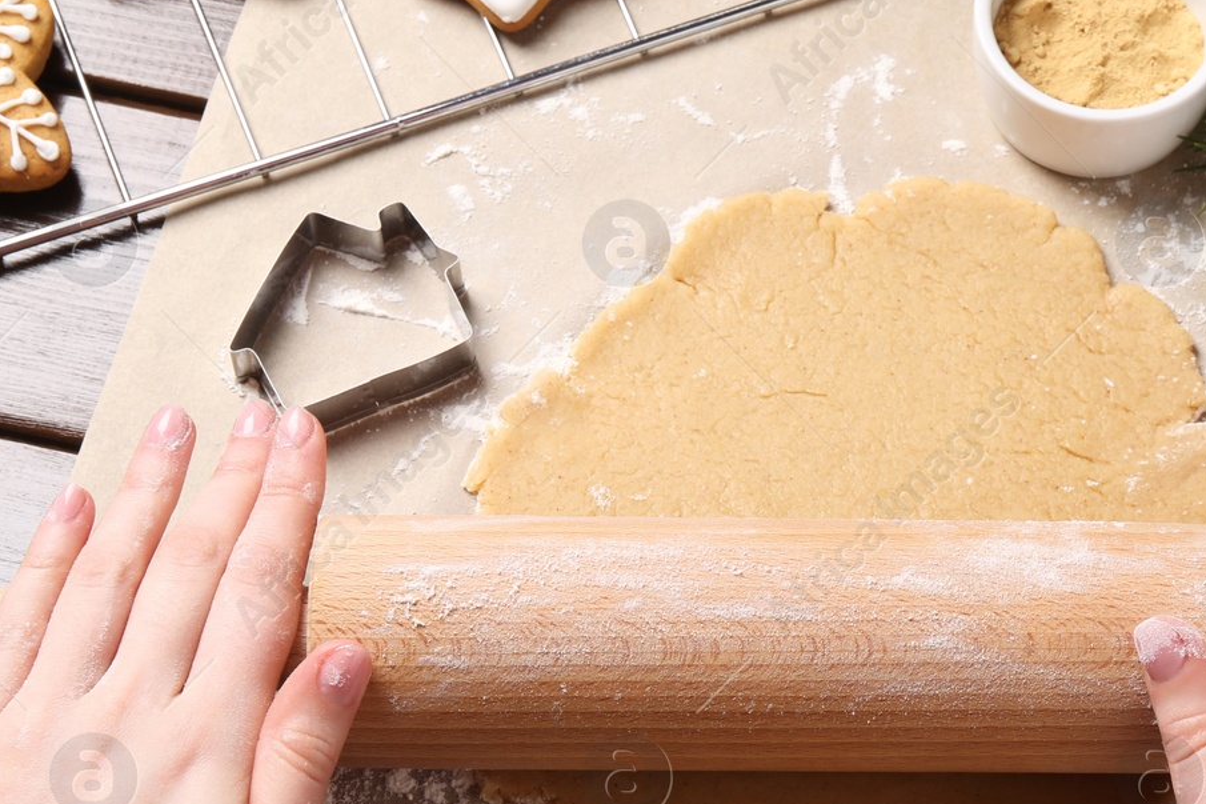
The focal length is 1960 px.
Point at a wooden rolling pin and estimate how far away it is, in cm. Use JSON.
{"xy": [758, 635], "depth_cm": 43.2}
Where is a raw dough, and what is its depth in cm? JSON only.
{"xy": [857, 430], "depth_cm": 49.6}
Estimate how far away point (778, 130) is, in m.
0.532
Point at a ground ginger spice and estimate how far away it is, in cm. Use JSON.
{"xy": [1100, 34], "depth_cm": 51.5}
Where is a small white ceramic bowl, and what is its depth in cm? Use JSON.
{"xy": [1092, 124], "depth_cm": 50.0}
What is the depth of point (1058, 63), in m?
0.513
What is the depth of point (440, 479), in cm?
49.9
